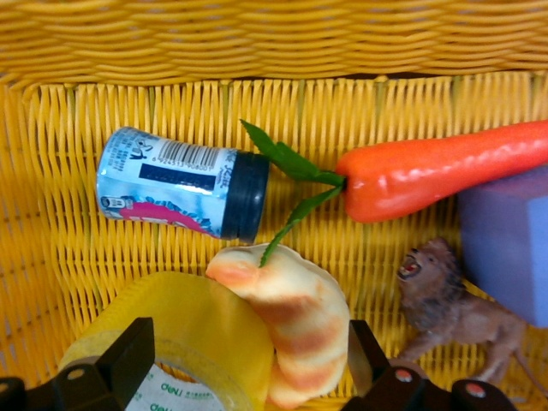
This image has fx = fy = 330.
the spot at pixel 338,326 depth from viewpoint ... 19 cm
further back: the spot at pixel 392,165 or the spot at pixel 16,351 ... The spot at pixel 16,351
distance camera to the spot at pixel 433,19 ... 14 cm
